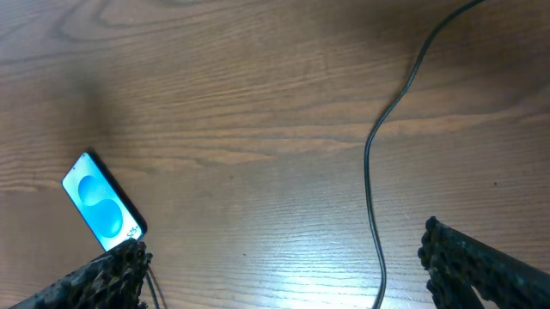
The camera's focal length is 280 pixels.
Measured from the fingertips, the phone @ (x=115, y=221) is 36.7 centimetres away.
